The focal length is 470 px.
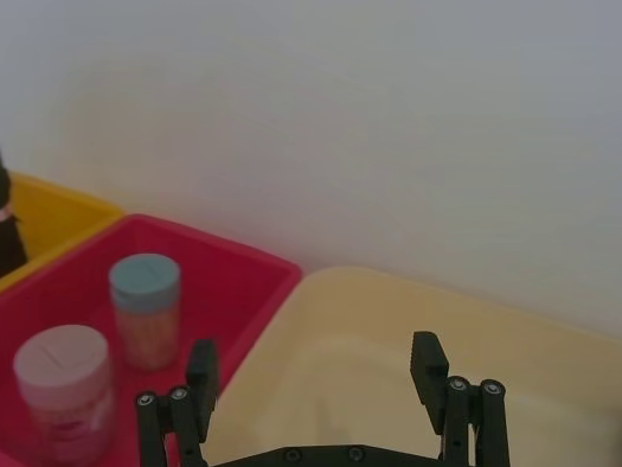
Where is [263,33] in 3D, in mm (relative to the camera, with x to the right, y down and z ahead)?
(-38, -161, 376)

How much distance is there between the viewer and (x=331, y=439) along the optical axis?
1.113 feet

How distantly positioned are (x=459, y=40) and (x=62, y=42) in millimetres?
361

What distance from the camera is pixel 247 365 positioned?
0.32m

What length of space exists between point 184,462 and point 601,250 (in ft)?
1.20

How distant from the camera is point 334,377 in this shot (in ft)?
1.26

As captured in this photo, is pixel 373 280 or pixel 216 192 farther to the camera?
pixel 216 192

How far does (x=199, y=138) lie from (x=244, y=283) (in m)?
0.14

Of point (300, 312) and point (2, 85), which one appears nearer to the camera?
point (300, 312)

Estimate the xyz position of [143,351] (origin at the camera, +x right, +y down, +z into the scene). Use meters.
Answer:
(-0.129, 0.091, 0.352)

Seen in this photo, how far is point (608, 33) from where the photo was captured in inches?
12.00

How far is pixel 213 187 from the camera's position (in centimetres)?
45.7

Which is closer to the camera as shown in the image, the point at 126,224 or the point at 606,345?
the point at 606,345

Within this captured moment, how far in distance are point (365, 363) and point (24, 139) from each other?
0.44 meters

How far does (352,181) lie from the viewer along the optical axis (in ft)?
1.34

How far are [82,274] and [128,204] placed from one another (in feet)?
0.40

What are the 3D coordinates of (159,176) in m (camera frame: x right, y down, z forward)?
(-0.155, -0.058, 0.470)

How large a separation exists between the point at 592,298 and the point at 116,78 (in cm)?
46.5

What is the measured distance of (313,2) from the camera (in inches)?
13.94

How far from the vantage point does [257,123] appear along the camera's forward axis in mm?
414

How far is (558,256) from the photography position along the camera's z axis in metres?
0.38

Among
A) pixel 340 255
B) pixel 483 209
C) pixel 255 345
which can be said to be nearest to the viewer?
pixel 255 345

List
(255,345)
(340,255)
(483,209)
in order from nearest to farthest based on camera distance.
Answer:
(255,345)
(483,209)
(340,255)
